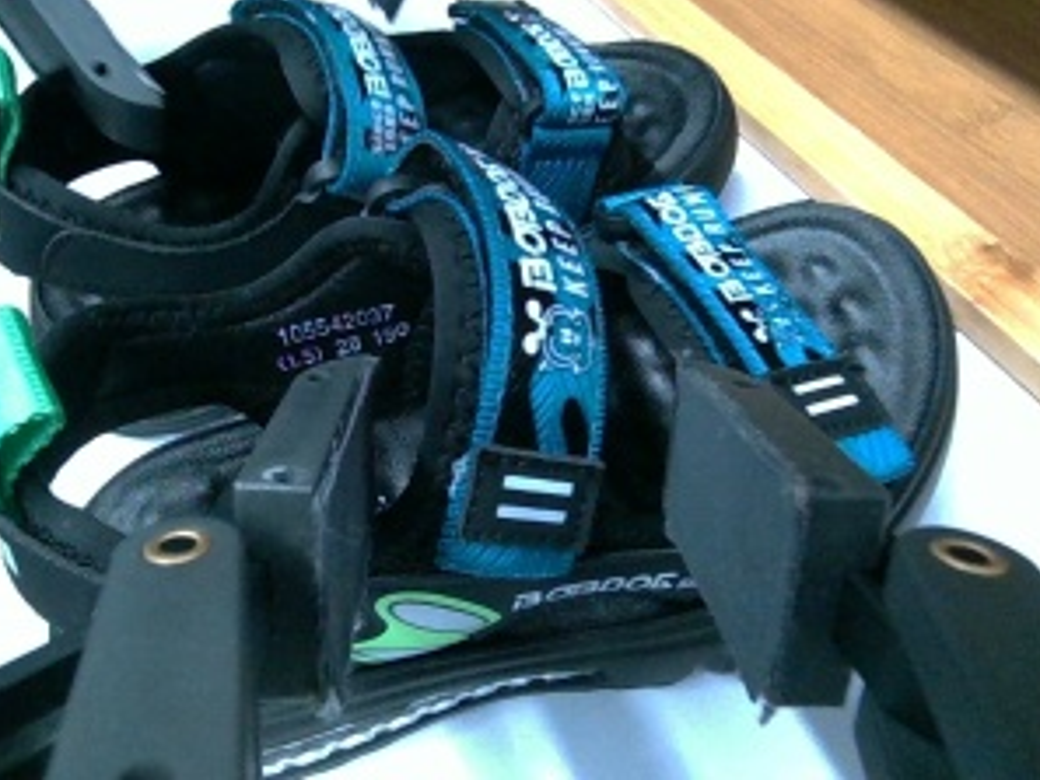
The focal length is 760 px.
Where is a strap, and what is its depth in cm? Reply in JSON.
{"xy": [548, 71], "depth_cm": 16.1}
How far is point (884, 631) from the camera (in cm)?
6.3
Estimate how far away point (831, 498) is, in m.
0.07
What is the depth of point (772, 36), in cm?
25.2
